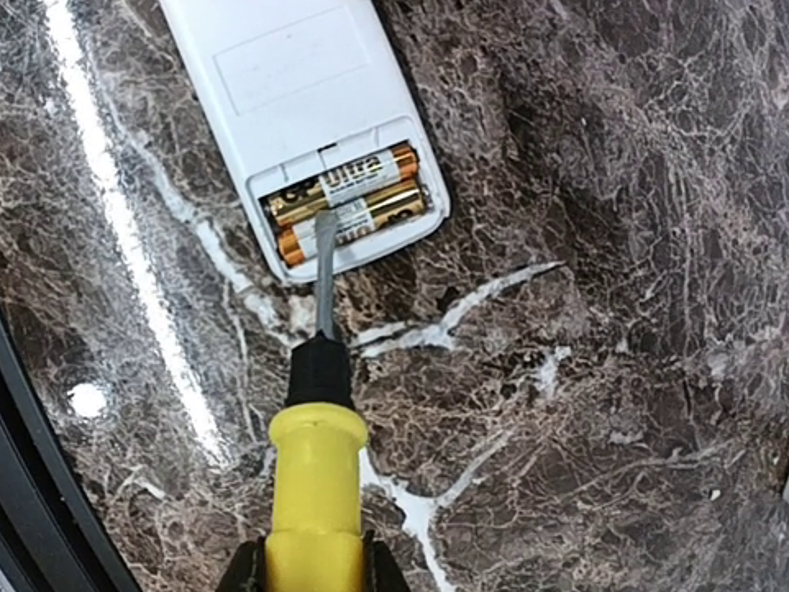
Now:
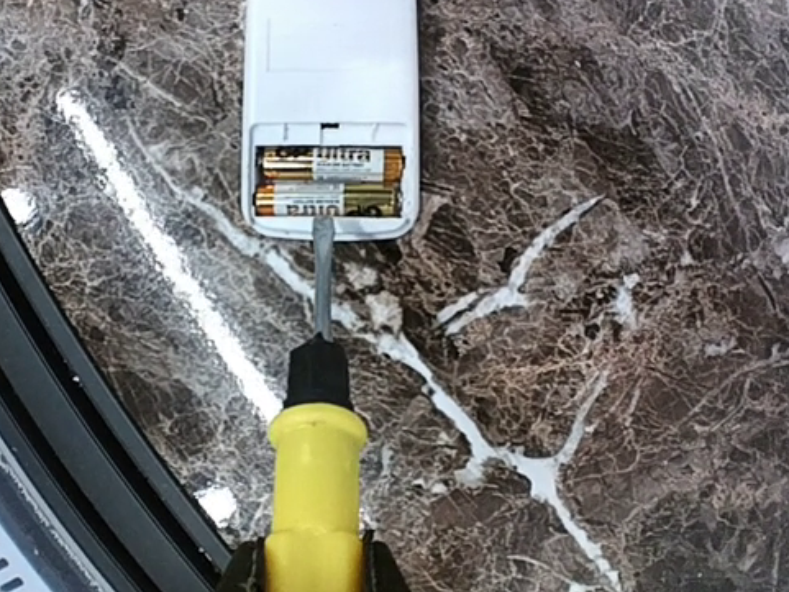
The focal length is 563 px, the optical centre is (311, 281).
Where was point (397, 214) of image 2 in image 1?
moved
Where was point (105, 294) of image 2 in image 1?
[18, 219]
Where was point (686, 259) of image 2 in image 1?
[622, 347]
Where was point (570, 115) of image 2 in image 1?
[557, 171]
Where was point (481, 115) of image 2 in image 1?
[467, 143]
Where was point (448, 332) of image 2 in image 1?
[365, 354]
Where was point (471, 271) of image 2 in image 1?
[406, 300]
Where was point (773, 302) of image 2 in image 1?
[689, 408]
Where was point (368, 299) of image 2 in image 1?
[292, 299]
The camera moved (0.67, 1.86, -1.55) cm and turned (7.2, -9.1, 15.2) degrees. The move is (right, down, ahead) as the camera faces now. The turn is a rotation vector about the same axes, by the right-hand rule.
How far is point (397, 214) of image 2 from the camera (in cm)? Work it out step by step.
Same point in image 1: it moved, so can't triangulate
Estimated depth ~ 16.6 cm
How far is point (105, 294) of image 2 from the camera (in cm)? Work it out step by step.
Same point in image 1: (18, 219)
Lens distortion: too large to triangulate
Estimated depth ~ 19.2 cm
